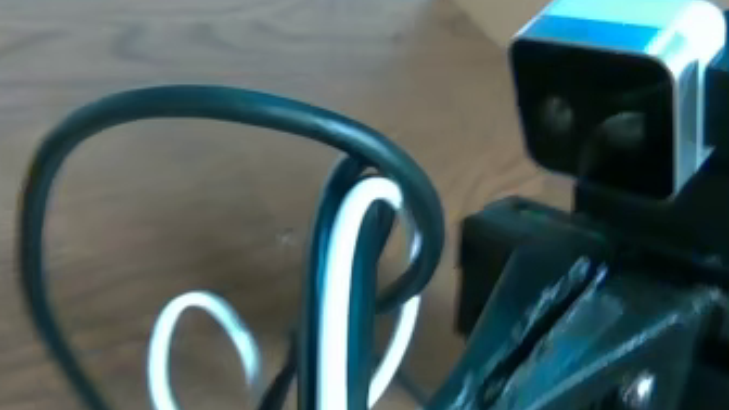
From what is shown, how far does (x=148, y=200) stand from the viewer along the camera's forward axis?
0.484m

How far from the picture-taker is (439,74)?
2.747ft

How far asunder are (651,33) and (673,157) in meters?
0.028

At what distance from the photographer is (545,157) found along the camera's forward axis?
0.627 feet

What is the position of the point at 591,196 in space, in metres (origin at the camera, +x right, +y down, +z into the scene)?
(0.064, -0.002, 0.205)

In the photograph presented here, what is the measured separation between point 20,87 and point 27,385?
23.6 cm

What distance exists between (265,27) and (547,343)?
606mm

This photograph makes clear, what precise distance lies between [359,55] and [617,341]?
2.111ft

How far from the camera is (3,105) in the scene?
47.5 centimetres

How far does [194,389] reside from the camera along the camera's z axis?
15.91 inches

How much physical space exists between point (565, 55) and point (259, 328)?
13.17 inches

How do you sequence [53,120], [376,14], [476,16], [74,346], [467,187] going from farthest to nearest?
[476,16], [376,14], [467,187], [53,120], [74,346]

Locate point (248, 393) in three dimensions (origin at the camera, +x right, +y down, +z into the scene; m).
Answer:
(-0.071, 0.115, 0.421)

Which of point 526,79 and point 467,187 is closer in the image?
point 526,79

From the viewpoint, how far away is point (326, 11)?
0.801 m

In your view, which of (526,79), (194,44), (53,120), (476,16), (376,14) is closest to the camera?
(526,79)

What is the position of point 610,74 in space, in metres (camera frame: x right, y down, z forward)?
(0.054, -0.028, 0.162)

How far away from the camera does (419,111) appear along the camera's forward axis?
0.756m

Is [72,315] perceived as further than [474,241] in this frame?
Yes

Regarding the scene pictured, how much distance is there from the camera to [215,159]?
54.7 cm

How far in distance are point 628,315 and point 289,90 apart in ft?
1.733

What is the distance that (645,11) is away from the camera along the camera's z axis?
164 mm

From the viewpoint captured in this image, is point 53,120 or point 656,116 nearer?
point 656,116
